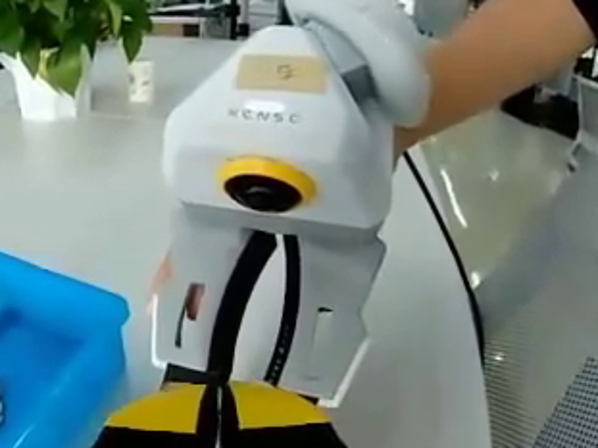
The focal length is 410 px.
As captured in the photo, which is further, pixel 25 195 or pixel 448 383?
pixel 25 195

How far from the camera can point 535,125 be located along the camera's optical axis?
15.533 feet

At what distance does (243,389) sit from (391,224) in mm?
334

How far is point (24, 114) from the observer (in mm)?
568

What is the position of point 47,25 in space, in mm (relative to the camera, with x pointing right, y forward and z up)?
(-340, 439, 280)

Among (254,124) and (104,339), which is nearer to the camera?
(254,124)

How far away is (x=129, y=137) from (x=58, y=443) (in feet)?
1.54

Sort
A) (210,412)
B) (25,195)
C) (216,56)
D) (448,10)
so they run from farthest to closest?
1. (448,10)
2. (216,56)
3. (25,195)
4. (210,412)

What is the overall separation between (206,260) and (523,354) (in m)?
0.26

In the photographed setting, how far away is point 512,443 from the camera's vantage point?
0.21 m

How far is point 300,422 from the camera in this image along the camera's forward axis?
9.0 centimetres

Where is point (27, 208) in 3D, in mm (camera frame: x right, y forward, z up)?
(-274, 348, 13)

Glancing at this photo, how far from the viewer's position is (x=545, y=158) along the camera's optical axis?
3.70 metres

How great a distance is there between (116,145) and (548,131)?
5700 millimetres

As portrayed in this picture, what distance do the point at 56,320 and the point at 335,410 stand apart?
0.604 feet

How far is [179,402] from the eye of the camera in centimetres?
9.8

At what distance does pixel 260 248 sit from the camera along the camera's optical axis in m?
0.16

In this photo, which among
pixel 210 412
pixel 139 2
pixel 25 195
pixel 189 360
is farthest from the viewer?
pixel 139 2

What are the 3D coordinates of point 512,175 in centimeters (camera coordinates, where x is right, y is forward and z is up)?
(182.1, 307.9, 36.8)

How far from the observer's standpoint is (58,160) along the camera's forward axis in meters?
0.45

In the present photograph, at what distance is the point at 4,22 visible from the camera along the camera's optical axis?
0.41 metres

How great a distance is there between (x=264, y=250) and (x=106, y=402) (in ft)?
0.45
